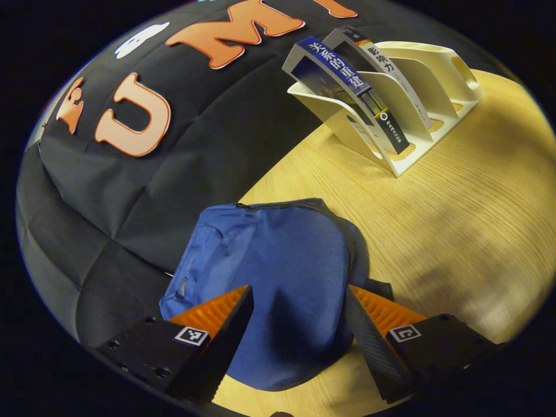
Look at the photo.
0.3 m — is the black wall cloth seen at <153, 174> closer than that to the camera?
no
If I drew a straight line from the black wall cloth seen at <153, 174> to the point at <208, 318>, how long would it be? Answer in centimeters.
~69.4 cm
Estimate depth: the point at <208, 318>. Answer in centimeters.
~8.8 cm
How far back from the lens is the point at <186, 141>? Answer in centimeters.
~54.4 cm
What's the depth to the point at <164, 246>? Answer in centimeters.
~68.4 cm
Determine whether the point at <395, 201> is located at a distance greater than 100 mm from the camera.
yes
